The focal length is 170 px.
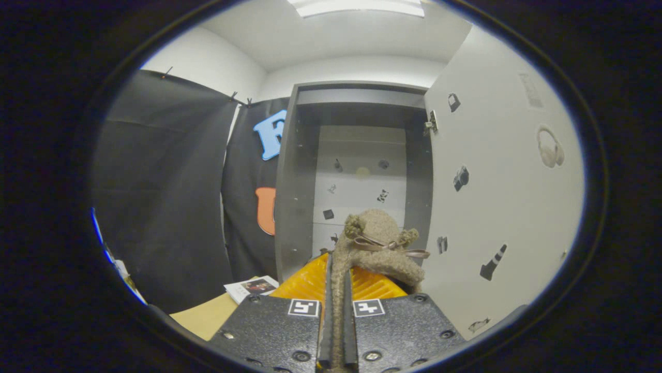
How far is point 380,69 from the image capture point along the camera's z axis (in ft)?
4.186

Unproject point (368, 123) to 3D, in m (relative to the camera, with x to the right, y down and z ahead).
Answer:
(0.124, -0.309, 0.594)

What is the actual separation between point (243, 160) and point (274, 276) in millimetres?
830

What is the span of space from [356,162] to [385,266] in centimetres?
58.7

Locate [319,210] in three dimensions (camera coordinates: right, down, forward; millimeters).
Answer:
(-65, 77, 649)

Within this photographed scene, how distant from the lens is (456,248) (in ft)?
0.696

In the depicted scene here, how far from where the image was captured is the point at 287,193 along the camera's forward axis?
1.358ft

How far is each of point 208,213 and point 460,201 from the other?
1.158 metres

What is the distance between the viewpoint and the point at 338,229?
0.632 m

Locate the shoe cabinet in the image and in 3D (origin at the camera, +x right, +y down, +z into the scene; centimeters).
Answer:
(357,171), at (8.1, -9.9, 65.4)

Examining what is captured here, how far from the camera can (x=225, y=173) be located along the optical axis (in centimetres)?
93.3

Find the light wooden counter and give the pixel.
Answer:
(204, 317)

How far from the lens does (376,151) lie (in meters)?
0.653

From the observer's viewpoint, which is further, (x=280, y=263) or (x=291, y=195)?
(x=291, y=195)

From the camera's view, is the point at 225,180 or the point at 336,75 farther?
the point at 336,75

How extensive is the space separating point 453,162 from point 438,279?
0.251 m

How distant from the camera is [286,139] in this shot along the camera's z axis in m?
0.387

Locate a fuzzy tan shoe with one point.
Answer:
[377,243]

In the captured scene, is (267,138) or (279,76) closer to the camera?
(267,138)

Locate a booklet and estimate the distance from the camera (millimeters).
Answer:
[252, 286], 584 millimeters

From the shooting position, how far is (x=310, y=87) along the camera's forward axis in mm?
401
